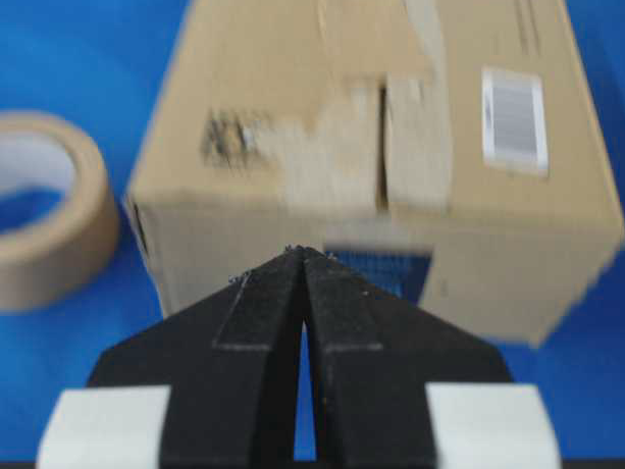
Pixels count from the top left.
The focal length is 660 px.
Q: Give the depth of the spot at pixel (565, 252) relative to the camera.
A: 29.7 cm
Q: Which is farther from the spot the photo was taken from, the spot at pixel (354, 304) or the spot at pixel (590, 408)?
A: the spot at pixel (590, 408)
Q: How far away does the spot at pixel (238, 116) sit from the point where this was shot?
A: 30.8 cm
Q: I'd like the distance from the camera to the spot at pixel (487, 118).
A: 31.4 cm
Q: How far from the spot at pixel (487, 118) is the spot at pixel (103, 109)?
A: 26.9 cm
